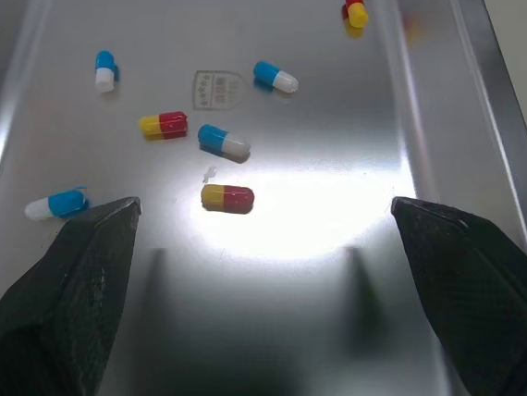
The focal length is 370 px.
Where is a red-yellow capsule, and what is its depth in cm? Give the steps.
Location: (170, 125)
Edge pixels: (141, 129), (187, 123)
Span in pixels = sqrt((187 - 141)**2 + (129 - 123)**2) = 46 px
Actual span ~ 1.8 cm
Distance from the camera = focal length * actual span / span in pixels = 370 * 1.8 / 46 = 14.5 cm
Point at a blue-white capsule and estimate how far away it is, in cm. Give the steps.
Location: (63, 204)
Edge pixels: (25, 215), (84, 198)
Span in pixels = sqrt((84 - 25)**2 + (215 - 198)**2) = 61 px
Actual span ~ 2.1 cm
Distance from the camera = focal length * actual span / span in pixels = 370 * 2.1 / 61 = 12.7 cm
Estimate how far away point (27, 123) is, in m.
0.145
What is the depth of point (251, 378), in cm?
10.6
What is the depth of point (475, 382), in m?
0.069
